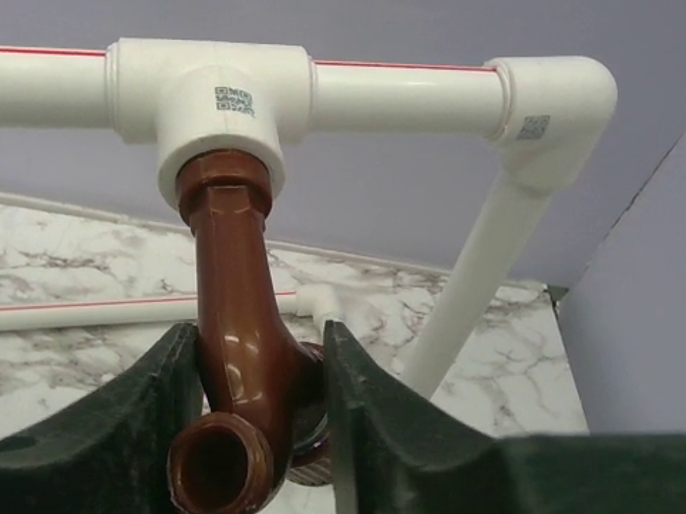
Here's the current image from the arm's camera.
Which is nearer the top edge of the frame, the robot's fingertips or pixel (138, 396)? the robot's fingertips
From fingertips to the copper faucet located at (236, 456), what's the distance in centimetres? around 5.0 cm
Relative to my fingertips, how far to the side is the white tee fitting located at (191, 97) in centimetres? 2.0 cm left
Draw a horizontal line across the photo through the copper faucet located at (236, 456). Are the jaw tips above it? yes
